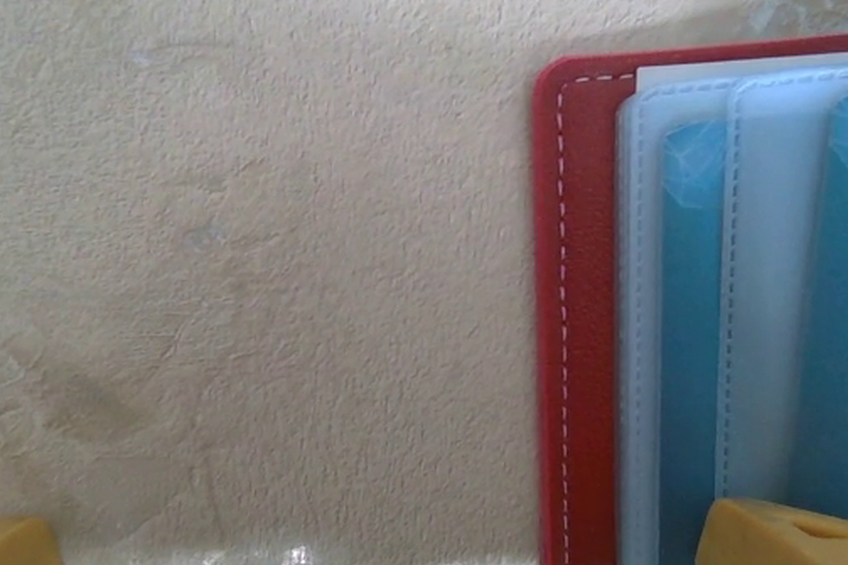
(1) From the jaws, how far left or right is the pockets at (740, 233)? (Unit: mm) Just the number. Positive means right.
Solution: 50
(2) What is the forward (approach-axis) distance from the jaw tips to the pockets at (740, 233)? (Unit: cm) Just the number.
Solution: 1.4
